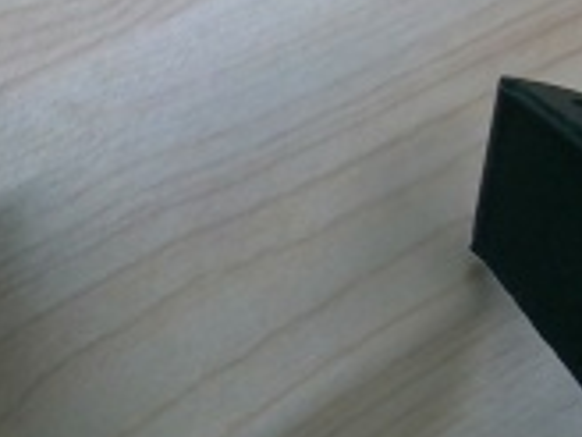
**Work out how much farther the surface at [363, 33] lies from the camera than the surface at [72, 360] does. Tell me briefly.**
The surface at [363, 33] sits 0.9 inches further back.

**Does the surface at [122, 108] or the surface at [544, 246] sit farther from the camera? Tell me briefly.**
My answer is the surface at [122, 108].

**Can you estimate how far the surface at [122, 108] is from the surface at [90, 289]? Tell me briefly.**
I get 1.1 inches.

